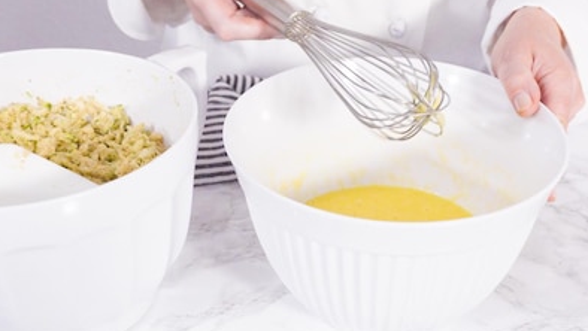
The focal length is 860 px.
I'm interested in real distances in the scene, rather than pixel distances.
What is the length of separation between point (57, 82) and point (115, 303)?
21 cm

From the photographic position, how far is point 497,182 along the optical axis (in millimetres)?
707

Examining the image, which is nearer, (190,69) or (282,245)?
(282,245)

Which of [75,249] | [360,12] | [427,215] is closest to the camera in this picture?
[75,249]

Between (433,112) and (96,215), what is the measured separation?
0.28m

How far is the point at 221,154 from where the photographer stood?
2.67 ft

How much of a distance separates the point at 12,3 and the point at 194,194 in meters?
0.98

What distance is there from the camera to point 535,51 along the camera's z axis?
0.72 meters

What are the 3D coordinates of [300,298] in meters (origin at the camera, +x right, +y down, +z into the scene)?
(0.00, 0.10, 0.63)

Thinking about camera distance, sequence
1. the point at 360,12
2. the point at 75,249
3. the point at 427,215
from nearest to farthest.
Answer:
1. the point at 75,249
2. the point at 427,215
3. the point at 360,12

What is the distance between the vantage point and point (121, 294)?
601 mm

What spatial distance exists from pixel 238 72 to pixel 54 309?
477mm

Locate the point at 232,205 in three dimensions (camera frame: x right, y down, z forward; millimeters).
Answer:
(-57, 37, 802)

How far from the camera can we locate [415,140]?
0.74 m

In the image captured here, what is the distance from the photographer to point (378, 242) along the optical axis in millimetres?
535

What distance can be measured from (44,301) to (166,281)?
15cm

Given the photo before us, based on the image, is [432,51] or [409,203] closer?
[409,203]

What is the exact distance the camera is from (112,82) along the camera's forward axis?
28.0 inches

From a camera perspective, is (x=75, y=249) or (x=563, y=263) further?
(x=563, y=263)

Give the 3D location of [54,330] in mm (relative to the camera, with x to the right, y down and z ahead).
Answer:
(-163, 113, 591)

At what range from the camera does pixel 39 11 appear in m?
1.65

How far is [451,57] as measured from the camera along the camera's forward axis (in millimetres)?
975

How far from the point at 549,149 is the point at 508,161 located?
54 mm
